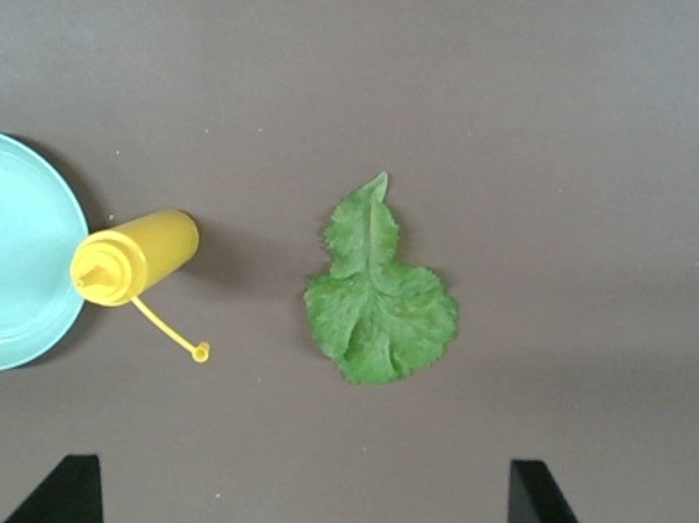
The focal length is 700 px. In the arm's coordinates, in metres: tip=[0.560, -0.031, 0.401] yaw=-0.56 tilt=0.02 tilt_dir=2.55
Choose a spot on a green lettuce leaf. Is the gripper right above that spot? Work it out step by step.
Green lettuce leaf: pixel (382, 314)
Going straight down, the gripper lands at: (351, 241)
Gap right in the image ≈ 0.025 m
Gap up in the image ≈ -0.060 m
Image right, in the arm's axes = (cos(yaw), sin(yaw)) = (cos(-0.56), sin(-0.56)) = (0.847, -0.531)
Image up, in the arm's axes = (-sin(yaw), cos(yaw)) = (0.531, 0.847)
Move = gap right * image right + gap up * image up = 0.025 * (0.847, -0.531) + (-0.060) * (0.531, 0.847) = (-0.011, -0.064) m
Goal = tip + move = (0.560, -0.031) + (-0.011, -0.064) = (0.549, -0.095) m
Distance to move = sqrt((-0.011)^2 + (-0.064)^2) = 0.065 m
Lined up (within 0.02 m)? 0.065 >= 0.02, so no
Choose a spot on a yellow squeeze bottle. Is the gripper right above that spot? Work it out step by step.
Yellow squeeze bottle: pixel (120, 260)
Going straight down, the gripper lands at: (351, 241)
Gap right in the image ≈ -0.135 m
Gap up in the image ≈ 0.010 m (as if seen from straight overhead; perspective puts the point's pixel below the landing spot)
Image right, in the arm's axes = (cos(yaw), sin(yaw)) = (cos(-0.56), sin(-0.56)) = (0.847, -0.531)
Image up, in the arm's axes = (-sin(yaw), cos(yaw)) = (0.531, 0.847)
Move = gap right * image right + gap up * image up = -0.135 * (0.847, -0.531) + 0.010 * (0.531, 0.847) = (-0.109, 0.080) m
Goal = tip + move = (0.560, -0.031) + (-0.109, 0.080) = (0.451, 0.049) m
Distance to move = sqrt((-0.109)^2 + 0.080^2) = 0.135 m
Lined up (within 0.02 m)? 0.135 >= 0.02, so no
